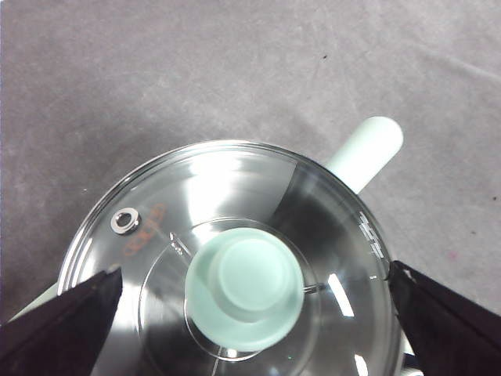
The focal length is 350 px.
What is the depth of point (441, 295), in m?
0.09
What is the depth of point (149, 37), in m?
0.40
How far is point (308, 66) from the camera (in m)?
0.42
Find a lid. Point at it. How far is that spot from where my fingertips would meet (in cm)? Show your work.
Where the fingertips would meet: at (259, 273), depth ~ 12.3 cm
Lid: at (228, 267), depth ~ 12.6 cm
Ahead = object depth - fingertip depth = 12.6 - 12.3 = 0.3 cm
Right of the fingertips ~ -1.1 cm
Down from the fingertips ~ -0.1 cm
Distance = sqrt(ahead**2 + right**2 + down**2) = sqrt(0.3**2 + (-1.1)**2 + (-0.1)**2) = 1.1 cm
